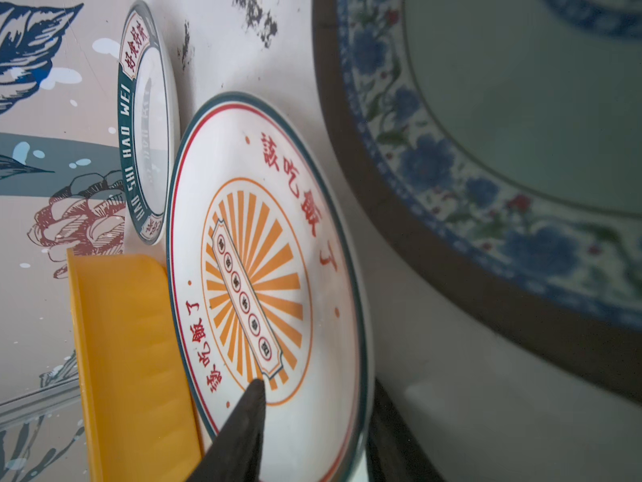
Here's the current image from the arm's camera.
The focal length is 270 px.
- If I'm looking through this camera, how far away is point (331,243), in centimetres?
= 8.8
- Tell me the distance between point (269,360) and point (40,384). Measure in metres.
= 0.809
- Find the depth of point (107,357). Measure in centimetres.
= 20.0
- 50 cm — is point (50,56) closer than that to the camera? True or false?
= True.
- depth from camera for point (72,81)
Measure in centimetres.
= 28.8
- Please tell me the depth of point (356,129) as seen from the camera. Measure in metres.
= 0.074
